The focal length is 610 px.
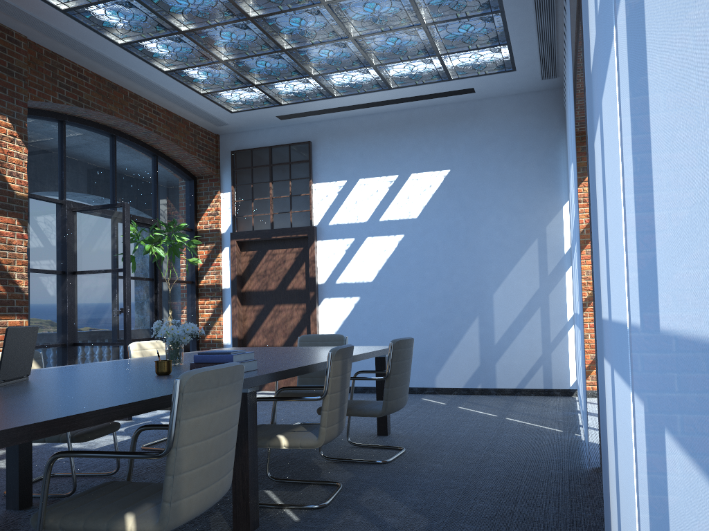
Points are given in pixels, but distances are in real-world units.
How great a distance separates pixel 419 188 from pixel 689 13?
26.6 ft

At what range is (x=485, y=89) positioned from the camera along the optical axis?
7.97 m

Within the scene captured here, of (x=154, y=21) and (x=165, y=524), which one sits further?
(x=154, y=21)

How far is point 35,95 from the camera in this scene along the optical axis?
629 centimetres

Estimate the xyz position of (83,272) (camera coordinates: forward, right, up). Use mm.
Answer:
(7118, -3145, 208)

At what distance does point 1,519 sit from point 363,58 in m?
5.64

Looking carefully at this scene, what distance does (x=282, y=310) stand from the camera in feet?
30.3

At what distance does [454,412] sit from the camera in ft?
22.4

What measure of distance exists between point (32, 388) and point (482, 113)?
23.0ft

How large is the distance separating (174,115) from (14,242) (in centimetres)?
338

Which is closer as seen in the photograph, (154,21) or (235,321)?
(154,21)

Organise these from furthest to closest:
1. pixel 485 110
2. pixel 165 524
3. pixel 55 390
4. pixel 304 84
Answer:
pixel 485 110 → pixel 304 84 → pixel 55 390 → pixel 165 524

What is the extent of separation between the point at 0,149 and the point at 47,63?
1.23m

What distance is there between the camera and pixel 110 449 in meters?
5.31

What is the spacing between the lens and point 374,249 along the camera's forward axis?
28.7 feet

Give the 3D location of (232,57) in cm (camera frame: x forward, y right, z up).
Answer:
(681, -136, 259)

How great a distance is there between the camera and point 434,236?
334 inches

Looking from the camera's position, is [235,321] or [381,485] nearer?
[381,485]

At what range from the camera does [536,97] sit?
809 centimetres

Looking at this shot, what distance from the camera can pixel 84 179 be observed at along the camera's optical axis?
7.49m

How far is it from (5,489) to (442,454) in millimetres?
3102

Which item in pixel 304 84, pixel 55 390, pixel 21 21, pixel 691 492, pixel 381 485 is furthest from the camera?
pixel 304 84

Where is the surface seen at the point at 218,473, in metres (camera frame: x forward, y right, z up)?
(2.42, -0.54, -0.72)
